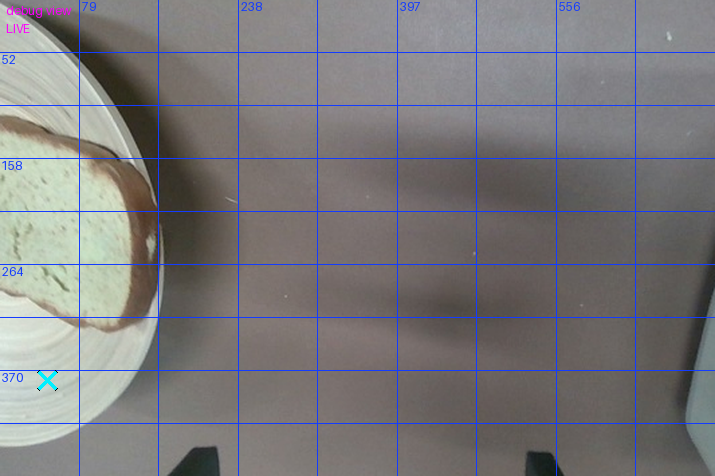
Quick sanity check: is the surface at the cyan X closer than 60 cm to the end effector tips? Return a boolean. true
